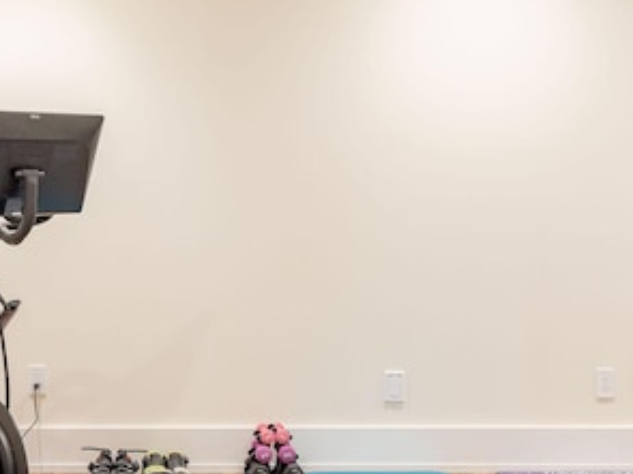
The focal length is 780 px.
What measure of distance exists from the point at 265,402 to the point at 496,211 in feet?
4.28

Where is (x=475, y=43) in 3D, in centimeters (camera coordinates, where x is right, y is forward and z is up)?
(66, 356, 82)

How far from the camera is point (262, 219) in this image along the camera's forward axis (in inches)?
135

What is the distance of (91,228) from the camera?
3.29 meters

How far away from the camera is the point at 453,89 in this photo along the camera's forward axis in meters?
3.54

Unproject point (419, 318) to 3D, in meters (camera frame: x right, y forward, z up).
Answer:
(0.44, 3.51, -0.36)

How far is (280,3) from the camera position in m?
3.44

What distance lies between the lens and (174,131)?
11.0 ft

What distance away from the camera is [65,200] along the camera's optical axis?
234cm

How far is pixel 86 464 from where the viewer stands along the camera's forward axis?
10.6 feet

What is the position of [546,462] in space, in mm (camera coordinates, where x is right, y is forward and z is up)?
(978, 3520, -982)

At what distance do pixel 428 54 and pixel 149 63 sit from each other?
1203mm

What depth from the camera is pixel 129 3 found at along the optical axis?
3332 millimetres

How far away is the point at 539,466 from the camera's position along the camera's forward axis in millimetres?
3510

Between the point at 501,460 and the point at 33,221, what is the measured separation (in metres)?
2.33

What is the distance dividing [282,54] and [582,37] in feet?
4.22

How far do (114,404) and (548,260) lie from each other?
1989mm

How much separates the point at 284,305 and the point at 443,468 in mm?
983
